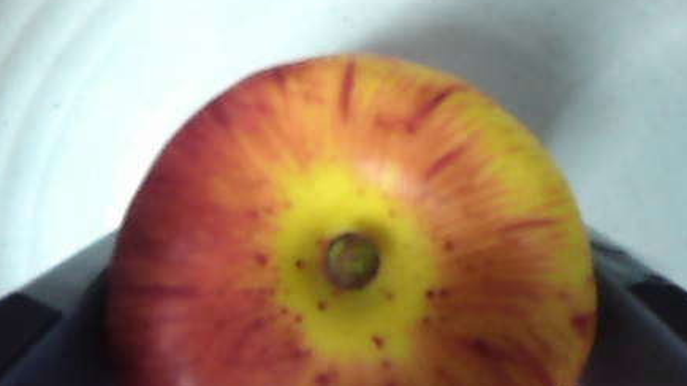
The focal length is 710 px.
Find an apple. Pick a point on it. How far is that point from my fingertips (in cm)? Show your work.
Where the fingertips would meet: at (352, 227), depth: about 13.4 cm
Apple: at (352, 234), depth: about 8.8 cm
Forward = object depth - fingertip depth = 8.8 - 13.4 = -4.6 cm
Right of the fingertips: about 0.0 cm
Down from the fingertips: about -0.8 cm
Total distance = sqrt(forward^2 + right^2 + down^2) = sqrt((-4.6)^2 + 0.0^2 + (-0.8)^2) = 4.7 cm
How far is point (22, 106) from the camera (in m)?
0.146
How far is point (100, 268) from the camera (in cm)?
10.3
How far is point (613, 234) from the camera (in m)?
0.147
